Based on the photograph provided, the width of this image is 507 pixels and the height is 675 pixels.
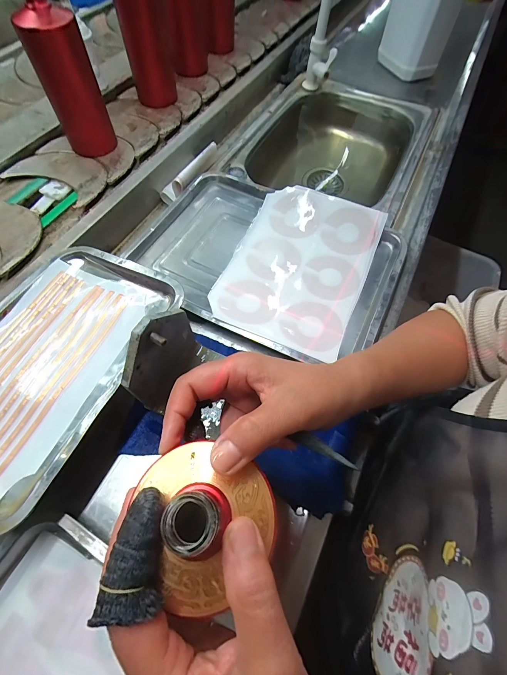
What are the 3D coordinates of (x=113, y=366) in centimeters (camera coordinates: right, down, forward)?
(-15.7, 3.3, 33.9)

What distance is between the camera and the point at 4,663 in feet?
0.847

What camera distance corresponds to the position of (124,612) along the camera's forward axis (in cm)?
12.9

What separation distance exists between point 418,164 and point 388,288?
342mm

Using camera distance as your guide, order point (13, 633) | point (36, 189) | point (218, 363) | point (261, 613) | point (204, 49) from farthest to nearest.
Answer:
point (204, 49), point (36, 189), point (13, 633), point (218, 363), point (261, 613)

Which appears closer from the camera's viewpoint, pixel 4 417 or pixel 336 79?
pixel 4 417

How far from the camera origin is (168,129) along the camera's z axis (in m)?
0.604

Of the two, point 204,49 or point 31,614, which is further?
point 204,49

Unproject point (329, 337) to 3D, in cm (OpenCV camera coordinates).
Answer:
(10.3, 0.0, 40.9)

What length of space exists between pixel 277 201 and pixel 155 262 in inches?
9.21

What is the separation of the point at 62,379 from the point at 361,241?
460mm

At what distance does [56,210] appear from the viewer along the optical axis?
19.55 inches

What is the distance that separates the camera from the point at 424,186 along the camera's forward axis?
1.853ft

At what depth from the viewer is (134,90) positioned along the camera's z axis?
67.2 cm

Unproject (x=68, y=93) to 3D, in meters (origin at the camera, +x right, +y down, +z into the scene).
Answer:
(-0.298, -0.394, 0.491)

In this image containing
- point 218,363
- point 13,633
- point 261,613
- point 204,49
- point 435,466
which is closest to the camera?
point 261,613

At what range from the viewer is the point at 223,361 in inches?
8.03

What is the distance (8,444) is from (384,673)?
0.372m

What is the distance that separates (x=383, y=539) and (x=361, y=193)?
69.0 cm

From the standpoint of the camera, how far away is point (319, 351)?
1.291 feet

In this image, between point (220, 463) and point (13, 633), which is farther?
point (13, 633)

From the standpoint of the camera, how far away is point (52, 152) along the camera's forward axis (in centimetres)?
56.7

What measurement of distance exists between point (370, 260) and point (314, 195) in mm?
151
